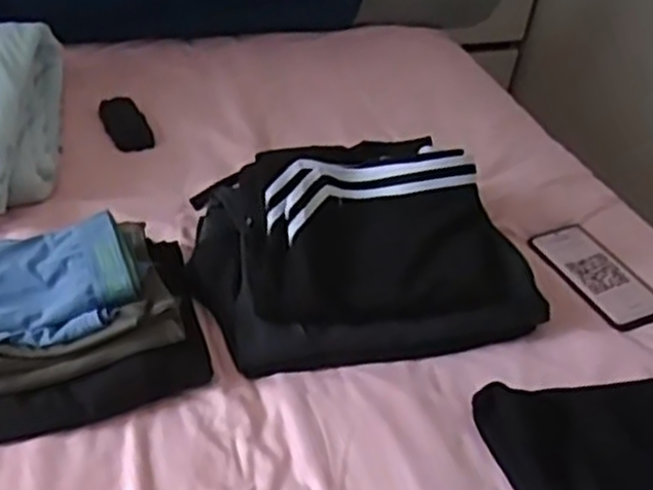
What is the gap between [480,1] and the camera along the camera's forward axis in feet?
4.697

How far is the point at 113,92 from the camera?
115.0 centimetres

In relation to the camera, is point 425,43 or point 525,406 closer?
point 525,406

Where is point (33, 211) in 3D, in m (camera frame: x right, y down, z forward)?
(-0.328, -0.037, 0.908)

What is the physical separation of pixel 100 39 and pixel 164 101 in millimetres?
197

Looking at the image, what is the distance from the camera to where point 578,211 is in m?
1.023

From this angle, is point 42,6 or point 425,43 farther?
point 425,43

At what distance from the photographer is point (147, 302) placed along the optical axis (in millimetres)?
738

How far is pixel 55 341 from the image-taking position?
0.703 meters

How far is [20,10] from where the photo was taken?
1.176 metres

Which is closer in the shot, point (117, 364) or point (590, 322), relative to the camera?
point (117, 364)

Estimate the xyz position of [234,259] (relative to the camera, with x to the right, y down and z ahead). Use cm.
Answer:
(-9.3, 1.5, 83.0)

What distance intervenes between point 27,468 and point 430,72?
87.7cm

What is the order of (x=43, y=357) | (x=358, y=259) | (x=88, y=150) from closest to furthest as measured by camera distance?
(x=43, y=357)
(x=358, y=259)
(x=88, y=150)

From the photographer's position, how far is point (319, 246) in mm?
788

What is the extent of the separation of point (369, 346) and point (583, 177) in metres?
0.489

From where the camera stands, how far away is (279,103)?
1182 mm

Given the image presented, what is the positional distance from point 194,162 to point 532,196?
428 millimetres

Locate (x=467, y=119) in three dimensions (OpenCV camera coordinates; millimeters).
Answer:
(199, -177, 1166)

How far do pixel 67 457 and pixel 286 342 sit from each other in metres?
0.221

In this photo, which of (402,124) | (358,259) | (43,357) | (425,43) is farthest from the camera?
(425,43)

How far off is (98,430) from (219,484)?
11.6 cm

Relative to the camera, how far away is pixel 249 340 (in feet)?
2.528
